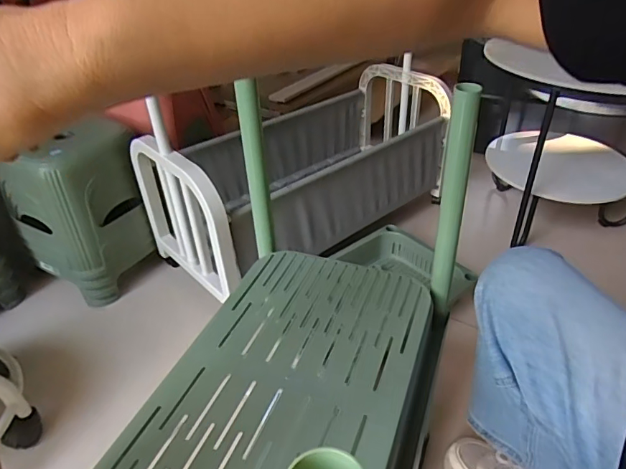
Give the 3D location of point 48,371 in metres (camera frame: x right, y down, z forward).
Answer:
(-0.547, 0.286, 1.006)

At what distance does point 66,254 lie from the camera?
1.103m

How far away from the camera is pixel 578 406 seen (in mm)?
445

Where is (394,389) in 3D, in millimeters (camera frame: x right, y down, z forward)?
(82, 156, 464)

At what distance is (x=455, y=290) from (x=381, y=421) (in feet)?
2.201

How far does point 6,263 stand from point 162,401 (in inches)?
35.79

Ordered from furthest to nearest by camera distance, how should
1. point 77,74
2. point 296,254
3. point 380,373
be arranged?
point 296,254
point 380,373
point 77,74

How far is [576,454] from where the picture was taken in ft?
1.480

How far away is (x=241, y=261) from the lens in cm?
96.8

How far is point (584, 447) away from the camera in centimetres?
44.5

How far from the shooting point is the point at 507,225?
152.8 cm

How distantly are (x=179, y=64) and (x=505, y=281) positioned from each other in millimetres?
417

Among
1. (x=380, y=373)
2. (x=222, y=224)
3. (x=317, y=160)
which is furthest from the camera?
(x=317, y=160)

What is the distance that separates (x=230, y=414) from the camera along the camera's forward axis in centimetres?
46.0

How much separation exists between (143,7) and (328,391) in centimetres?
39.2

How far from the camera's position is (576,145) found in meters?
1.357

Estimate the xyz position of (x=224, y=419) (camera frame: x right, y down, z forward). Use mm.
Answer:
(-85, 178, 456)

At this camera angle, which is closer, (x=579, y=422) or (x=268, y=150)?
(x=579, y=422)

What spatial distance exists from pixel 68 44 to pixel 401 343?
433 mm

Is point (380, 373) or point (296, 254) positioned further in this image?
point (296, 254)

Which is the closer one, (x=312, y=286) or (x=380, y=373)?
(x=380, y=373)

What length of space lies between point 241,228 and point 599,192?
90.5 centimetres

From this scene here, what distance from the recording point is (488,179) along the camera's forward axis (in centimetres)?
164.4
